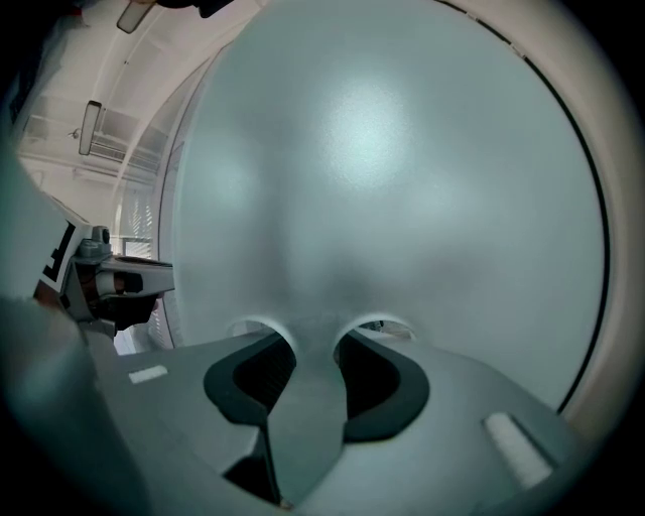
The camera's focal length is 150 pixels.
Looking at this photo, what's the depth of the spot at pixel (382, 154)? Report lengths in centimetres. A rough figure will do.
approximately 9 centimetres
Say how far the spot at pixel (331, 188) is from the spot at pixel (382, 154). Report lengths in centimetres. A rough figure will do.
approximately 4 centimetres
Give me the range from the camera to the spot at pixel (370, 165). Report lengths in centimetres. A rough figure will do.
approximately 9 centimetres
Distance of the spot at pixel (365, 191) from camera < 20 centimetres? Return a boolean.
true
